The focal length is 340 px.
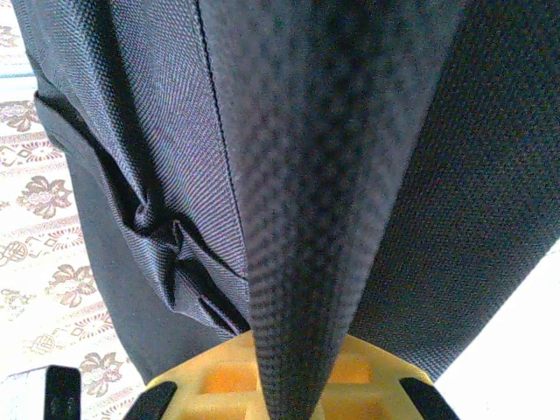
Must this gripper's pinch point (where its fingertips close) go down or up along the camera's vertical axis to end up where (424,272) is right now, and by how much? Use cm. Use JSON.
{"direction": "up", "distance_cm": 2.0}

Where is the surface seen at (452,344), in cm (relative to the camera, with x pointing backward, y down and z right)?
(-9.5, 3.8, 4.8)

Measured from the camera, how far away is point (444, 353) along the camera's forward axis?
0.097 metres

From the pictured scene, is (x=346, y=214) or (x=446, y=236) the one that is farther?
(x=446, y=236)

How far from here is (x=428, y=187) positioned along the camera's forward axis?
0.074 m

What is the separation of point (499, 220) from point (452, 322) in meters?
0.032

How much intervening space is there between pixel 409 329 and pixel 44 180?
0.594m

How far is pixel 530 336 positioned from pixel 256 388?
0.318ft

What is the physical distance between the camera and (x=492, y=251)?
0.080 m

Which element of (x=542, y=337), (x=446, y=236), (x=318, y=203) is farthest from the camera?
(x=542, y=337)

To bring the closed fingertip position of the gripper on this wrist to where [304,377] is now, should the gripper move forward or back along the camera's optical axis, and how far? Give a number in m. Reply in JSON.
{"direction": "back", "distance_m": 0.038}

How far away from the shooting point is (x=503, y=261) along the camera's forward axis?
0.266ft

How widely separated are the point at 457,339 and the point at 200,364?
0.231 ft

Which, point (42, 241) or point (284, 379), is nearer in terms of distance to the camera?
point (284, 379)

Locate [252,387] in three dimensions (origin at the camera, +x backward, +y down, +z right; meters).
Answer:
(-0.067, 0.035, -0.006)

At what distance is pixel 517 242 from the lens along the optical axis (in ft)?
0.256

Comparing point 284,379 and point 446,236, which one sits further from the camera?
point 446,236

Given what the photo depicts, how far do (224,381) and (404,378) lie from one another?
0.035m

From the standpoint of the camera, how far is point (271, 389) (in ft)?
0.195

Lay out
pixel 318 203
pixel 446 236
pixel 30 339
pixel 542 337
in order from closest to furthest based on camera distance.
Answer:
pixel 318 203
pixel 446 236
pixel 542 337
pixel 30 339

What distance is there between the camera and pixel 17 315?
0.483m

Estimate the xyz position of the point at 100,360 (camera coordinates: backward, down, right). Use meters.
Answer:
(-0.520, 0.231, -0.281)

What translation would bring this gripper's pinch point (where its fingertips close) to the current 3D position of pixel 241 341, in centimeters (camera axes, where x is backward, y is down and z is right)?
(1.5, -0.5, -1.1)

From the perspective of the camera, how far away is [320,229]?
43 millimetres

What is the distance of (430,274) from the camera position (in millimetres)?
84

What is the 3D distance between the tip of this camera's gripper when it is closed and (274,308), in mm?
47

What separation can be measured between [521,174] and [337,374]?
2.20 inches
